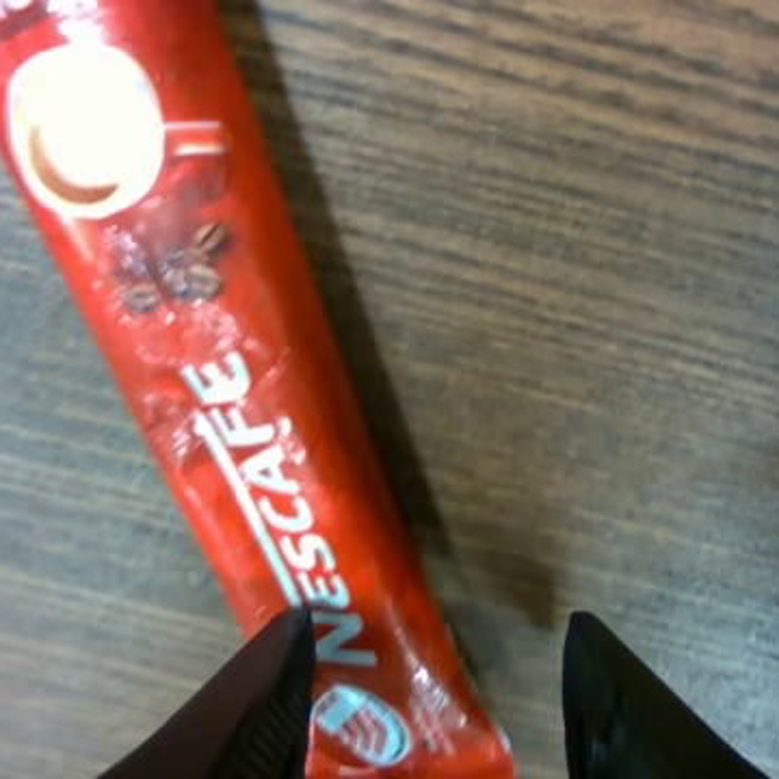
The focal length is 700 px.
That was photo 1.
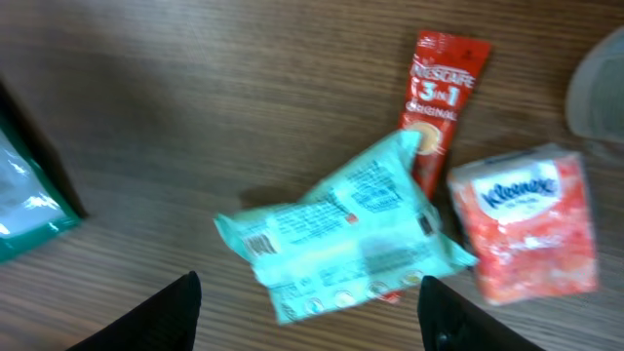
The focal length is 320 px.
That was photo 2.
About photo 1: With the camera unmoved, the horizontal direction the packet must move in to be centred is right.
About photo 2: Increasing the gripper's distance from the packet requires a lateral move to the right.
